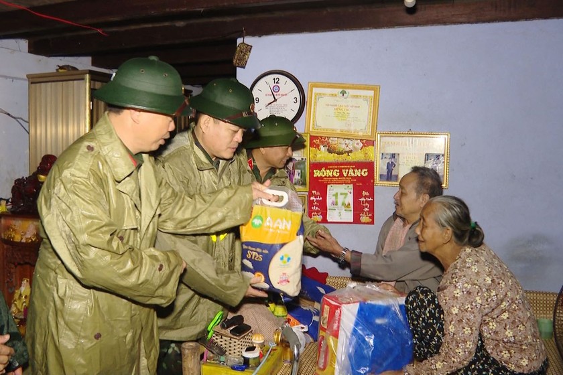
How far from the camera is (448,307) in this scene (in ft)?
7.19

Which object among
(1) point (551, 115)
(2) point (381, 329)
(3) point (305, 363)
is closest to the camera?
(2) point (381, 329)

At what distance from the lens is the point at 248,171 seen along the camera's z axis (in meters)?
3.00

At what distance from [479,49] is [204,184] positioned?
249 centimetres

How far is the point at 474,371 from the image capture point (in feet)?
7.45

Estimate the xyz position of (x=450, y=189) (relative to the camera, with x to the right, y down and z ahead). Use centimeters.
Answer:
(140, 2, 369)

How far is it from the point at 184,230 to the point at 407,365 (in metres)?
1.35

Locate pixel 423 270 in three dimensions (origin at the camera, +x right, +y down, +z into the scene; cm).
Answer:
(94, 55, 296)

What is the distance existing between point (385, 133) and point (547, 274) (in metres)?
1.72

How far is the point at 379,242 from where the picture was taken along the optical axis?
3529 mm

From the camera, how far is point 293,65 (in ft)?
12.8

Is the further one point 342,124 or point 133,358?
point 342,124

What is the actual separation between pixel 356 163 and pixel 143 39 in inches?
101

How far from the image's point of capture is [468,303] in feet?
7.09

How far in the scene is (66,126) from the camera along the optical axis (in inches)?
195

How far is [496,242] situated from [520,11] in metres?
1.82

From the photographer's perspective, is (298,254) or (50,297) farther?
(298,254)

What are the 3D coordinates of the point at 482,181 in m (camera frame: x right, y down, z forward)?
(1.63, -0.05, 3.64)

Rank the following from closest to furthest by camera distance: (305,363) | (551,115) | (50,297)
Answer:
(50,297) → (305,363) → (551,115)

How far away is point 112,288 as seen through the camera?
1.81m

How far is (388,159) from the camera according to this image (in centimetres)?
378

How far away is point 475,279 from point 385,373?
65 centimetres

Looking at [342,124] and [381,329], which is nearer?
[381,329]
